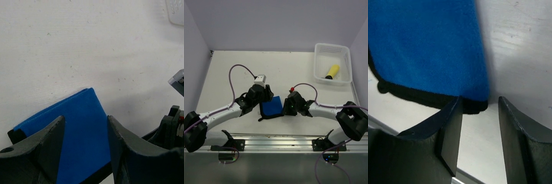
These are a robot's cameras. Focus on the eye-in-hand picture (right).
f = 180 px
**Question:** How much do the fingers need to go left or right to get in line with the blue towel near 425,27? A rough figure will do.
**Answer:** 5 cm left

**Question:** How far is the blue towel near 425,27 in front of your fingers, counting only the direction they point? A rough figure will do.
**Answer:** 6 cm

